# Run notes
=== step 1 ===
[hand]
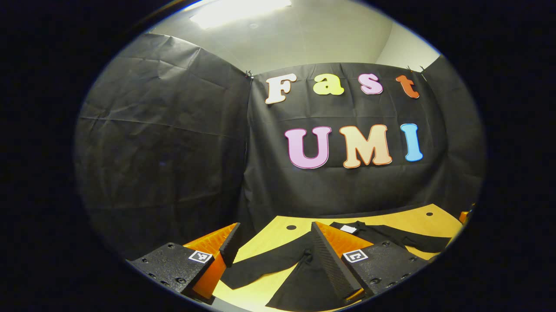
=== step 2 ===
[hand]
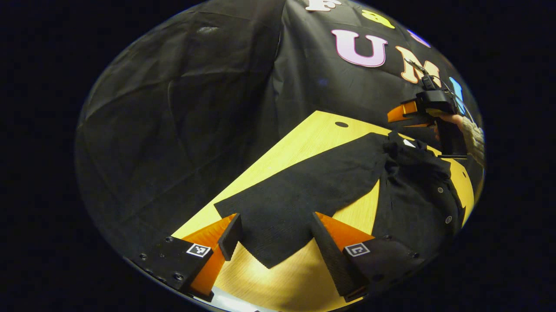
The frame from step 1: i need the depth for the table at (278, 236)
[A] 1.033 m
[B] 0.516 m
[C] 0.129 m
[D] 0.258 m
[B] 0.516 m
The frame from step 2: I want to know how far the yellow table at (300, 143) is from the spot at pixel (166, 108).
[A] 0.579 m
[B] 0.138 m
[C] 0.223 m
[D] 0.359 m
[D] 0.359 m
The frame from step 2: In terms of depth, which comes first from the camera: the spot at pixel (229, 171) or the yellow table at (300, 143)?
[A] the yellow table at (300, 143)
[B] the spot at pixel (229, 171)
[A] the yellow table at (300, 143)
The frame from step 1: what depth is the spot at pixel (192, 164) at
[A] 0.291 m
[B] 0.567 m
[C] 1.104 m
[B] 0.567 m
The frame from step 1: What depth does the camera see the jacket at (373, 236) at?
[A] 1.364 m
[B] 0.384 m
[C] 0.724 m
[B] 0.384 m
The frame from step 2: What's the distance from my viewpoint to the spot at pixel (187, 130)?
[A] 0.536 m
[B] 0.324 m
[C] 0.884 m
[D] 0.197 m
[B] 0.324 m
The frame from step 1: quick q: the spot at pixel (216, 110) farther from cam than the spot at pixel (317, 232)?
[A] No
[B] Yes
[B] Yes
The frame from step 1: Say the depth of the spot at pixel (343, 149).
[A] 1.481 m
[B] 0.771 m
[B] 0.771 m
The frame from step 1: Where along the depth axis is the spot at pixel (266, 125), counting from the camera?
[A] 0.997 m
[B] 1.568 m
[A] 0.997 m
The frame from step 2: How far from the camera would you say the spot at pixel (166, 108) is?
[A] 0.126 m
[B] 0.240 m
[B] 0.240 m
